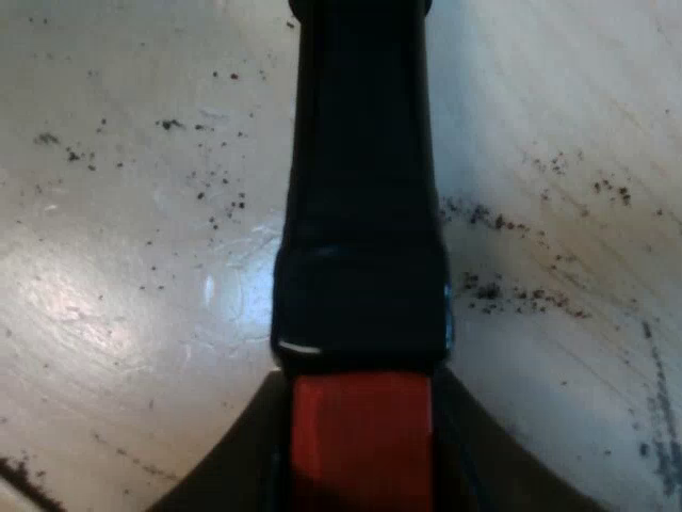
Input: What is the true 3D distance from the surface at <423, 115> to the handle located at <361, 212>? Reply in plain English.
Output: The direct distance between the surface at <423, 115> and the handle located at <361, 212> works out to 2.1 centimeters.
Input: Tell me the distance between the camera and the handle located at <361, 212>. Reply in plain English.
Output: Looking through the camera, the handle located at <361, 212> is about 9.4 centimeters away.
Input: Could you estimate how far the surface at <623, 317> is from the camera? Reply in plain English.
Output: The distance from the camera to the surface at <623, 317> is 14.6 centimeters.
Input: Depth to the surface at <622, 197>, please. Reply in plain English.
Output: From the lens, the surface at <622, 197> is about 14.7 centimeters away.
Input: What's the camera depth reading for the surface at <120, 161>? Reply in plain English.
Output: The estimated depth of the surface at <120, 161> from the camera is 14.3 centimeters.
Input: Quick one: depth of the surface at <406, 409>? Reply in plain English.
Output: The surface at <406, 409> is at a depth of 8.9 centimeters.
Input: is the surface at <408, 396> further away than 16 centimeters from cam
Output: no
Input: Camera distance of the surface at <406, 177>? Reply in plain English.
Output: The range from the camera to the surface at <406, 177> is 9.7 centimeters.
